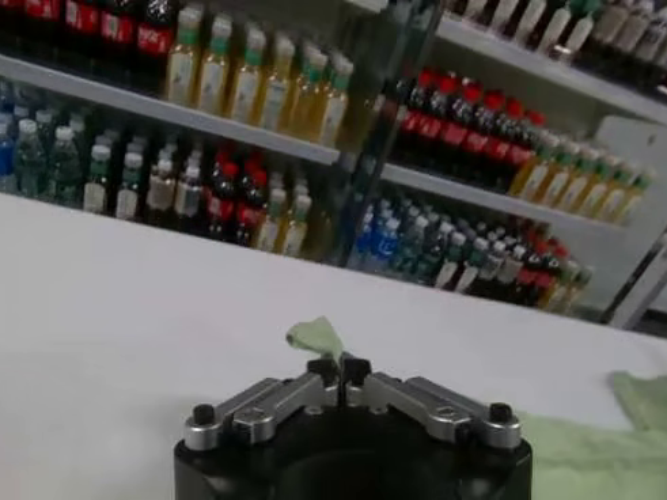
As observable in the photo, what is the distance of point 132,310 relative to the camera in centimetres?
30.3

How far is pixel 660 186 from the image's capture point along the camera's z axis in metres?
1.402

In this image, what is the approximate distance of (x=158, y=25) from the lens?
93.4cm

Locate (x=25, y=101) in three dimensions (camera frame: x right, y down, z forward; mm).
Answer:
(-785, -378, 1096)

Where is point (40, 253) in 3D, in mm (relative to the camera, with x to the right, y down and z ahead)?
(-214, 2, 313)

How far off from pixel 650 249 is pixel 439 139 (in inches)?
29.55

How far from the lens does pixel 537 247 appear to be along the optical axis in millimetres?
1430

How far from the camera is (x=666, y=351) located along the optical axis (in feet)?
1.867

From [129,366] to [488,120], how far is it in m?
1.157

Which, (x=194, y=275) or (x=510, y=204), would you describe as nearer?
(x=194, y=275)

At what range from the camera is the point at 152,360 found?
0.274 meters

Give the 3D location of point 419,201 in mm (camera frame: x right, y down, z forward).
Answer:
(269, -152, 1444)

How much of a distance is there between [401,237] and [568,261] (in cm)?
59.8

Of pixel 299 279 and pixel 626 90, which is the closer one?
pixel 299 279

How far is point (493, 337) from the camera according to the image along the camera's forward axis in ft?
1.469

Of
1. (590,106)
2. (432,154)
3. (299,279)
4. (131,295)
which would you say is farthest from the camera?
(590,106)

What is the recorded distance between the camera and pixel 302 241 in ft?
4.096

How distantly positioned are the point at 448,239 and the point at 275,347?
108.8 cm

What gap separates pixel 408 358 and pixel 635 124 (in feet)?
5.130

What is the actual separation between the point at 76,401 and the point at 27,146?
0.966m

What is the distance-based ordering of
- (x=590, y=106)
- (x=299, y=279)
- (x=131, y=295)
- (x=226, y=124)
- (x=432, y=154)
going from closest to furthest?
(x=131, y=295) → (x=299, y=279) → (x=226, y=124) → (x=432, y=154) → (x=590, y=106)

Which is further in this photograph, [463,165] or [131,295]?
[463,165]

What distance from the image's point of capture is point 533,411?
0.374 m
